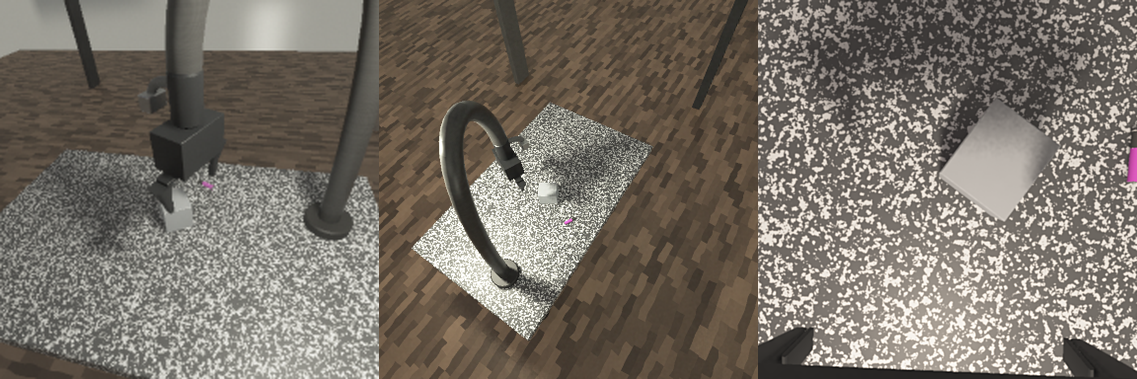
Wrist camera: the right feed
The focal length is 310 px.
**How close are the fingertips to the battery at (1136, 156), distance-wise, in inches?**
That's about 9.2 in.

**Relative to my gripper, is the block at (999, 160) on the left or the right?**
Right, as far as I can tell.

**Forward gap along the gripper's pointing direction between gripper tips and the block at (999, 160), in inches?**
3.6 in.

